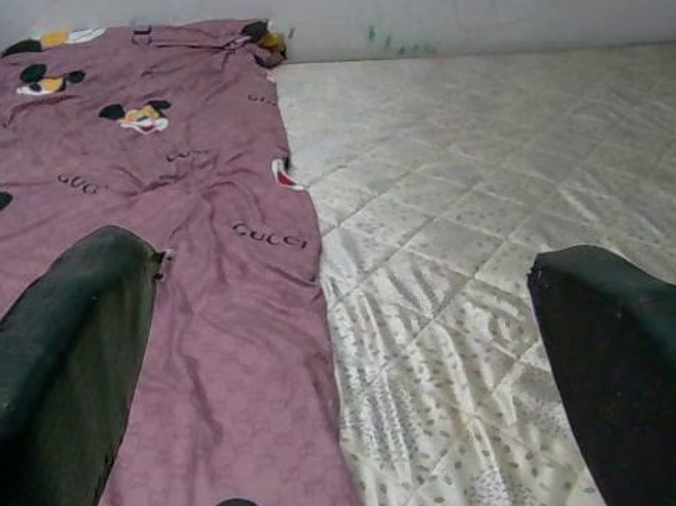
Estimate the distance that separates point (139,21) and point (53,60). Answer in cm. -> 21.2 centimetres
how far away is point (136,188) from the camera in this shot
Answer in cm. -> 81.9 centimetres
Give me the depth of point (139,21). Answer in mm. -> 1225 millimetres
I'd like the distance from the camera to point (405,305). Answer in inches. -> 26.1 inches
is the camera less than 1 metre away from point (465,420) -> yes
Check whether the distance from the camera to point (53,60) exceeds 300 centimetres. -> no
